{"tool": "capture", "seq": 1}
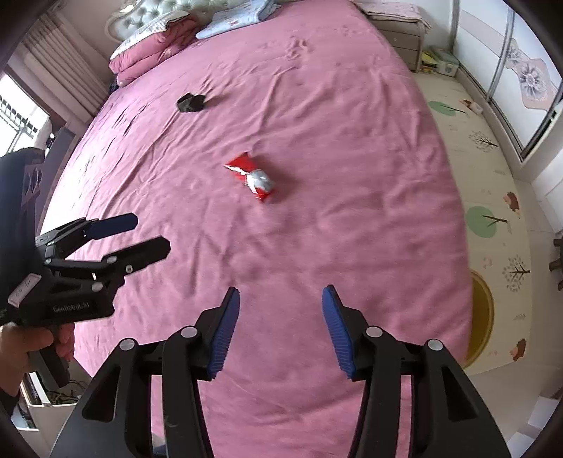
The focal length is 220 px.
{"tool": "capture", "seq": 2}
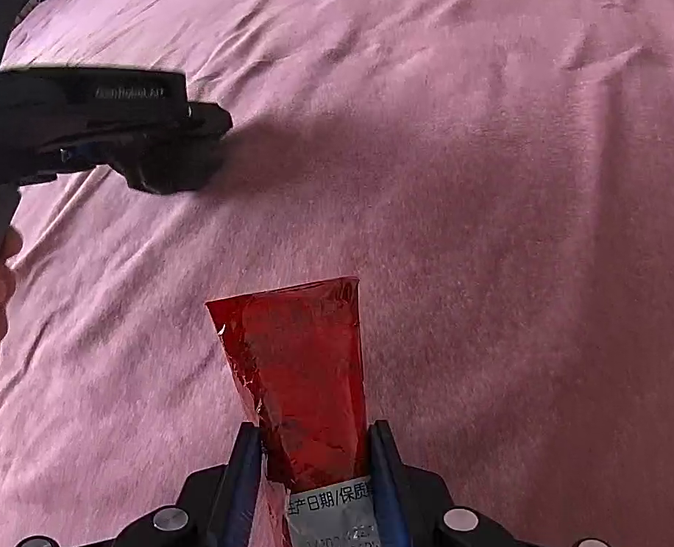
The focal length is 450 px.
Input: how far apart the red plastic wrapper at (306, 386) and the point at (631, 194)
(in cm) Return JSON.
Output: {"answer_cm": 15.3}
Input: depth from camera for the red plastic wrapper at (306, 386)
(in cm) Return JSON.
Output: {"answer_cm": 11.2}
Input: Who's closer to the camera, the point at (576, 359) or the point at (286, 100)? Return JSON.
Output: {"answer": "point at (576, 359)"}
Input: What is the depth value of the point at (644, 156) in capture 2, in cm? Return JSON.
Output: {"answer_cm": 16.6}
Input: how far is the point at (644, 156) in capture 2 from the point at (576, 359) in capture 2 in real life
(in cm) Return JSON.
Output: {"answer_cm": 10.6}
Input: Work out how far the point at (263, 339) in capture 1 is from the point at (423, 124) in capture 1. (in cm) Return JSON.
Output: {"answer_cm": 47.4}
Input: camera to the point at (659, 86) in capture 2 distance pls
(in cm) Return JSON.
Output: {"answer_cm": 18.4}
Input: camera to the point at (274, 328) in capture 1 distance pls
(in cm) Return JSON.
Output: {"answer_cm": 26.7}
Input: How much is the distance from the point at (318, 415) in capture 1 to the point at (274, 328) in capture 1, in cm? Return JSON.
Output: {"answer_cm": 14.0}
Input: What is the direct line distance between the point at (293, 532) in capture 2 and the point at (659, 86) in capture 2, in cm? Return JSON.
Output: {"answer_cm": 26.6}
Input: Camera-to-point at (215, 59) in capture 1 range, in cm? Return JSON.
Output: {"answer_cm": 62.4}
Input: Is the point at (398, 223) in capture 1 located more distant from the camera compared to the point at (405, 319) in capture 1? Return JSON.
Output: {"answer": true}
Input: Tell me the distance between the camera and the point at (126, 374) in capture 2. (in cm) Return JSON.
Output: {"answer_cm": 19.1}
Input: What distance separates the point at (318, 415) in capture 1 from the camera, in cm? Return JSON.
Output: {"answer_cm": 20.8}
